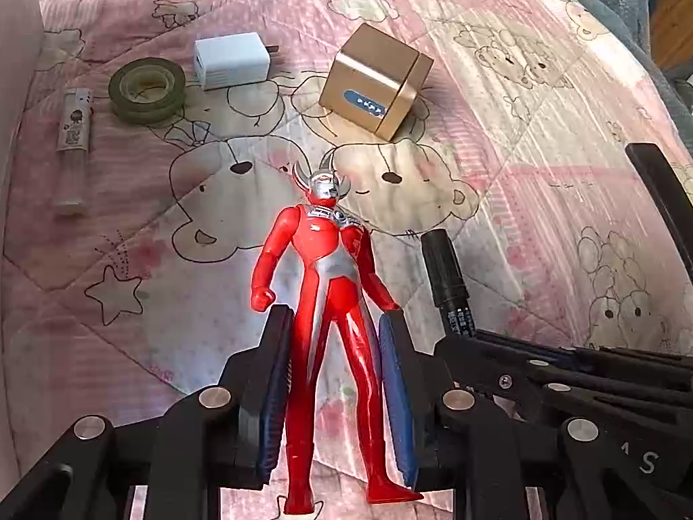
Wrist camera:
If the camera wanted to lean toward the white charger, which way would it lean, right or left?
left
Someone directly in front of the camera, looking back at it, wants to face the green tape roll. Should they turn left or right?
right
Splitting the image down the middle and listing items per half, on which half's list, right or left, does the white charger not appear?
right
